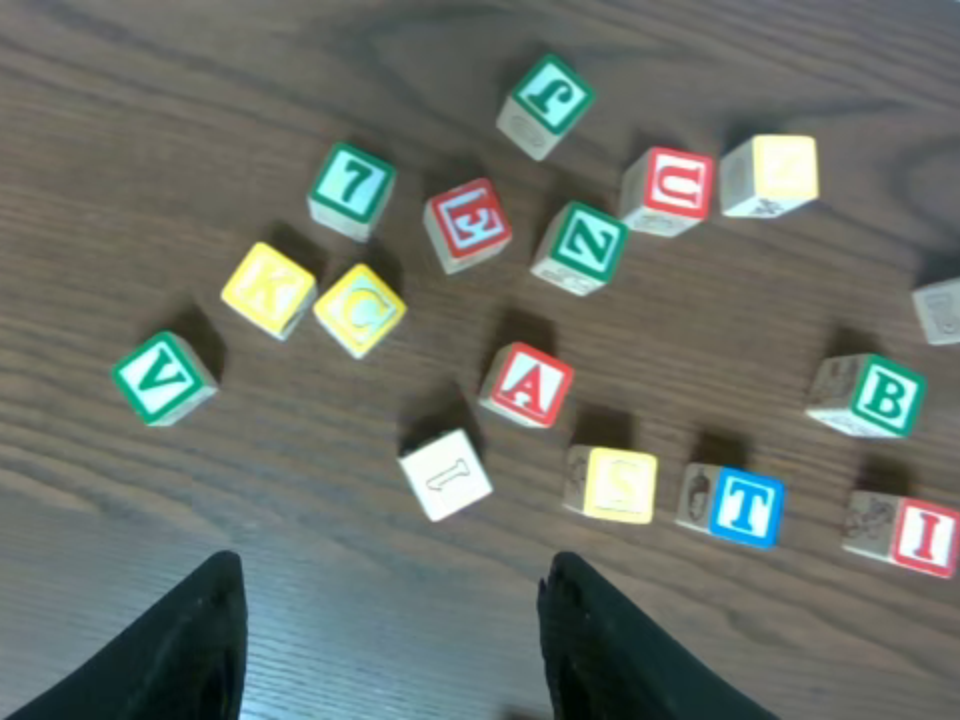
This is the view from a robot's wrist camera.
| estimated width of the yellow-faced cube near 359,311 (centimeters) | 3 |
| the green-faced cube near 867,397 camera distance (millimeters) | 292 |
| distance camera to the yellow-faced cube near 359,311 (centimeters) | 28 |
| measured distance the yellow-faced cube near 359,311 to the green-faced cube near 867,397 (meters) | 0.23 |
